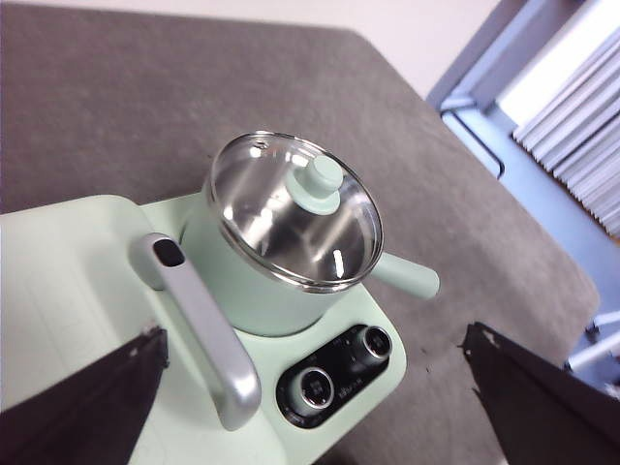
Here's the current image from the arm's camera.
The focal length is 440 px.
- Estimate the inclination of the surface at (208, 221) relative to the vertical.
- 0 degrees.
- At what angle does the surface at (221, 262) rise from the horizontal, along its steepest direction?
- 86 degrees.
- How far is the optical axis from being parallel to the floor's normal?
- 47 degrees.
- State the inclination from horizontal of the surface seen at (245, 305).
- 87 degrees.
